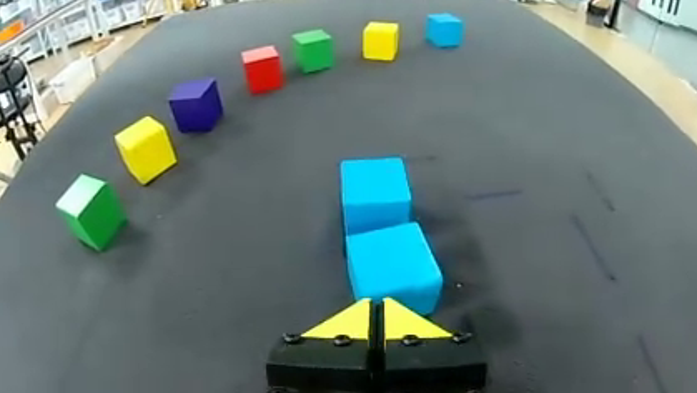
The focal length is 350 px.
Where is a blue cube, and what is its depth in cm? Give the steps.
Pixel: (391, 262)
Edge pixels: (352, 282), (436, 265)
Span in the image = sqrt((436 - 352)**2 + (282 - 265)**2) = 86 px
Physical span ~ 3.1 cm
Distance = focal length * physical span / span in the image = 350 * 3.1 / 86 = 12.6 cm
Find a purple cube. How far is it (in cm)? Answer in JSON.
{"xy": [197, 104], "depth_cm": 22.3}
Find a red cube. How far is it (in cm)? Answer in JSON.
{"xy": [263, 62], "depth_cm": 27.0}
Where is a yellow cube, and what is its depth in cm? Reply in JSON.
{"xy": [143, 145], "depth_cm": 18.3}
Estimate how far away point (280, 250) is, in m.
0.164
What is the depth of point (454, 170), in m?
0.213
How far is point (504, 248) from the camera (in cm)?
16.8
